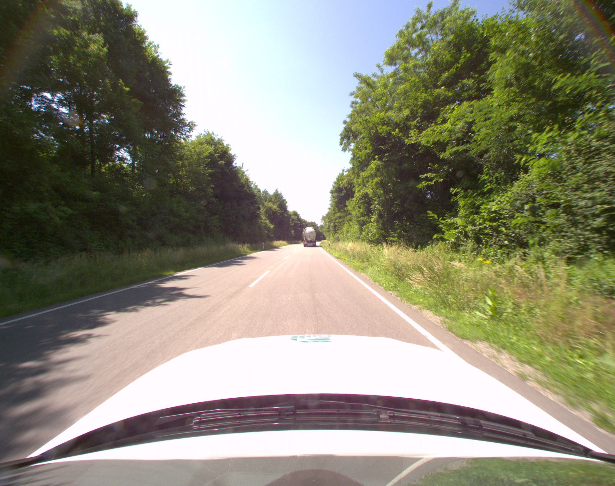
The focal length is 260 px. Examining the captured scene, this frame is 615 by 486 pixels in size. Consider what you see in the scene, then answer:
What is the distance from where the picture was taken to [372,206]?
25.5 metres

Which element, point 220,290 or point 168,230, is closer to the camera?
point 220,290

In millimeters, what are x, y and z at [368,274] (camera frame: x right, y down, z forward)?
(2605, 1333, 11091)

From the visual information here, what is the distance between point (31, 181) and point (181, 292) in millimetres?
9197

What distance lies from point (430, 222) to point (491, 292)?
990 cm

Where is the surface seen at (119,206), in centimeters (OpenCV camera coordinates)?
(-1044, -200, 1420)

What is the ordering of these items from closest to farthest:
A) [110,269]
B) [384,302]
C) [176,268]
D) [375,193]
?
[384,302] < [110,269] < [176,268] < [375,193]

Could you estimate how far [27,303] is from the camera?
20.0ft

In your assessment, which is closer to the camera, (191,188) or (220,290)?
(220,290)

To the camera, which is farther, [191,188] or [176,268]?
[191,188]

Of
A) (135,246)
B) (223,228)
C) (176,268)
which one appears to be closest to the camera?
(176,268)

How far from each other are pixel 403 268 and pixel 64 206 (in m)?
14.9

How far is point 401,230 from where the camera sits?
17807mm

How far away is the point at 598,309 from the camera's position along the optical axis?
151 inches

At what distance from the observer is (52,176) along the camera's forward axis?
10898 millimetres

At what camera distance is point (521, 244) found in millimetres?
8113

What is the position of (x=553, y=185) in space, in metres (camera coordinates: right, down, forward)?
(6.78, -1.58, 7.05)

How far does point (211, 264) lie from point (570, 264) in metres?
14.9

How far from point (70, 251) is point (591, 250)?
711 inches

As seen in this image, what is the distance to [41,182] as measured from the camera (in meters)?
10.5

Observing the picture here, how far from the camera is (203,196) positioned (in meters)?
30.3

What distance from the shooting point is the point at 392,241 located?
66.2 feet

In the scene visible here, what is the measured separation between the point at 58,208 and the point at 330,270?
12.0 m
